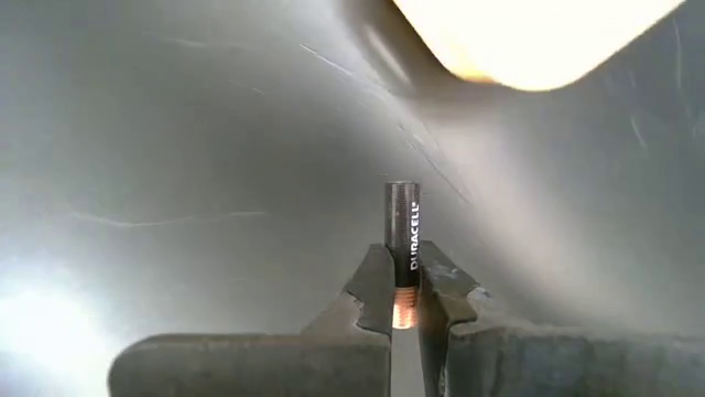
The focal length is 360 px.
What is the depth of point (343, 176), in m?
0.196
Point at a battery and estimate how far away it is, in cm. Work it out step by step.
Pixel: (402, 253)
Opposite edges: (402, 181), (402, 329)
Size in pixels = 329 - 181 = 148 px
Actual size ≈ 3.8 cm
Depth = focal length * actual size / size in pixels = 360 * 3.8 / 148 = 9.2 cm
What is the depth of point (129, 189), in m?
0.190
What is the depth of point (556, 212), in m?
0.199
